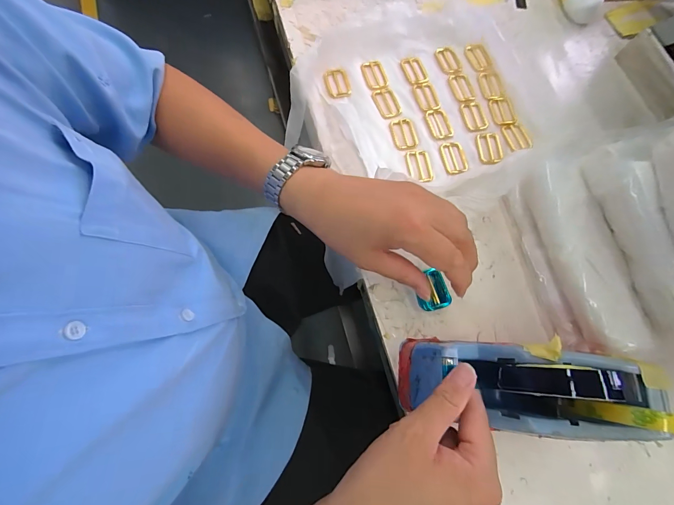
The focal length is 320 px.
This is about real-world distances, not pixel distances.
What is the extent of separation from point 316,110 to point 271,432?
1.398 feet

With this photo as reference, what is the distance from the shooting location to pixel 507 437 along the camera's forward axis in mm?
335

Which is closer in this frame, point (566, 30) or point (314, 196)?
point (314, 196)

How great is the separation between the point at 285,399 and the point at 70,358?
1.005 feet

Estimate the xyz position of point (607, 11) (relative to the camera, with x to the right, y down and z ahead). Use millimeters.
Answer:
(430, -383, 513)

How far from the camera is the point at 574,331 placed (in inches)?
13.29

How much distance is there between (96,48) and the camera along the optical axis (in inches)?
10.59

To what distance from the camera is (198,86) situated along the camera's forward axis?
1.122ft

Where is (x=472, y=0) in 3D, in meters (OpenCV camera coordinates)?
(0.213, -0.396, 0.504)

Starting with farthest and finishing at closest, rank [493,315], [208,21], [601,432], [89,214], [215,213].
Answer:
[208,21], [215,213], [493,315], [601,432], [89,214]

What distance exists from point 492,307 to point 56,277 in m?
0.392

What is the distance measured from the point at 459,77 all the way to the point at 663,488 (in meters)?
0.525

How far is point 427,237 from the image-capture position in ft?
0.798

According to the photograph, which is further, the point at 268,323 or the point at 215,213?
the point at 215,213

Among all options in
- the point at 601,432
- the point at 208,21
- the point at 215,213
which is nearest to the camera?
the point at 601,432

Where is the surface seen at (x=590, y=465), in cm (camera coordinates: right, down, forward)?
(25.8, 21.6, 32.6)

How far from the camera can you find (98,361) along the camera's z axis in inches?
7.61

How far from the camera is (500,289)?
377 mm

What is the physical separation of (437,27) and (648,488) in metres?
0.597

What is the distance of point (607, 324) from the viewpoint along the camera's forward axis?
1.013ft

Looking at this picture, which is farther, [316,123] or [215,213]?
[215,213]

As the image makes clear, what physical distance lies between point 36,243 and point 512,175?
416 mm

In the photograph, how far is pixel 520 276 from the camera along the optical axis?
0.382 m
